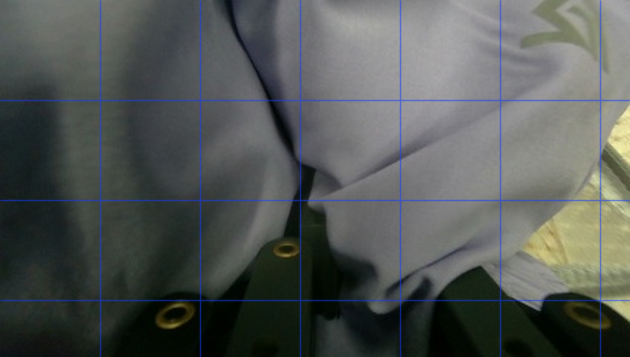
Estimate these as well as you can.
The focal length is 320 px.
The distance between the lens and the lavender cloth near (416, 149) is eight centimetres.
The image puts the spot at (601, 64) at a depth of seven centimetres.
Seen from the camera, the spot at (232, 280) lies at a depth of eight centimetres.
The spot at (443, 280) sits six centimetres from the camera.
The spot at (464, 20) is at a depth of eight centimetres.
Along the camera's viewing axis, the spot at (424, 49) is eight centimetres out.
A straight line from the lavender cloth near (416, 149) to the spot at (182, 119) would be six centimetres long.
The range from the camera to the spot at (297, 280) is six centimetres.
